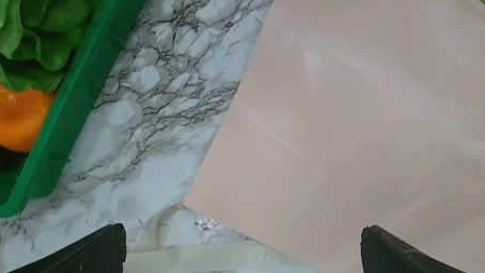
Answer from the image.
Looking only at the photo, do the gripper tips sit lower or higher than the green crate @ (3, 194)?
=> lower
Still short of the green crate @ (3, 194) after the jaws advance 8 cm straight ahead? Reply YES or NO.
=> YES
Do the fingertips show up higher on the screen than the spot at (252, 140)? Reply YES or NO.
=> NO
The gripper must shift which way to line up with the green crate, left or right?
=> left
